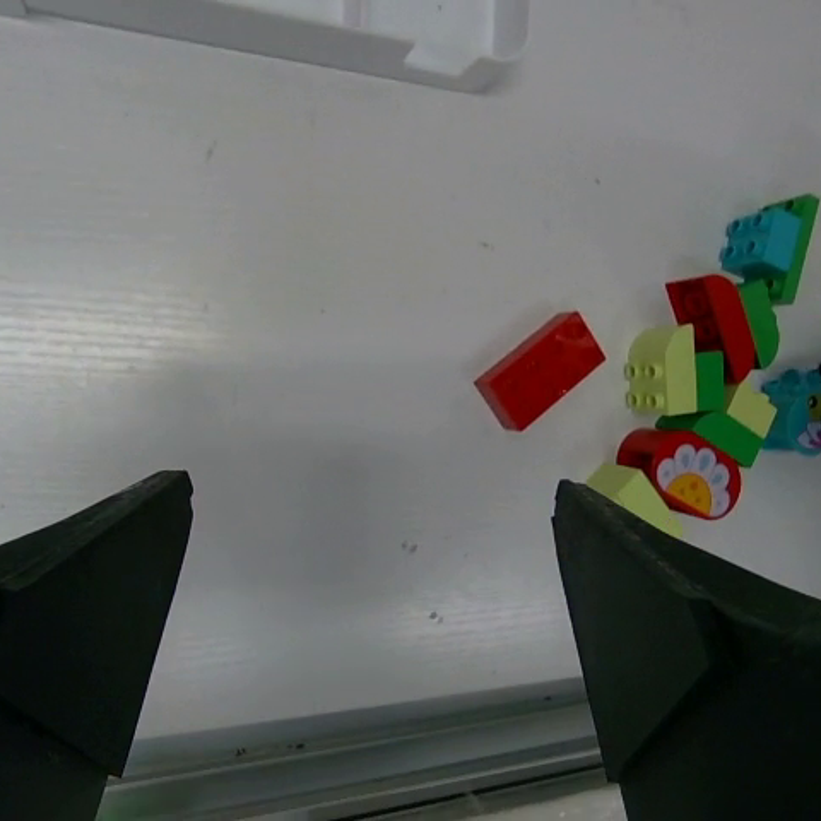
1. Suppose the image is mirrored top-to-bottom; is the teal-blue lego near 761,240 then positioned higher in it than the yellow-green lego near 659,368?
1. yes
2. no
2. no
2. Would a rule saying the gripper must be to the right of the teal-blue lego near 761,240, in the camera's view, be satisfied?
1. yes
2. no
2. no
